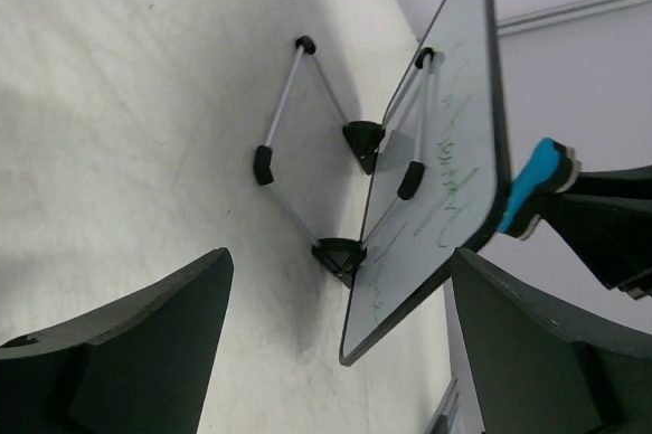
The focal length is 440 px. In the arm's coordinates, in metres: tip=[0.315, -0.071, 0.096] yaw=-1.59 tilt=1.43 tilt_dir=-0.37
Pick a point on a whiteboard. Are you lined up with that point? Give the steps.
Whiteboard: at (457, 206)
Where the gripper would land if lowered vertically: (131, 275)
Gap right in the image ≈ 0.062 m
Gap up in the image ≈ 0.033 m
Image right, in the arm's axes = (cos(yaw), sin(yaw)) = (cos(-1.59), sin(-1.59)) = (-0.019, -1.000)
Image up, in the arm's axes = (-sin(yaw), cos(yaw)) = (1.000, -0.019)
Move = gap right × image right + gap up × image up = 0.062 × (-0.019, -1.000) + 0.033 × (1.000, -0.019) = (0.032, -0.063) m
Target = tip + move = (0.315, -0.071) + (0.032, -0.063) = (0.347, -0.134) m
Length of the move = √(0.032² + (-0.063)²) = 0.071 m
Lined up (within 0.02 m)? 0.071 ≥ 0.02, so no
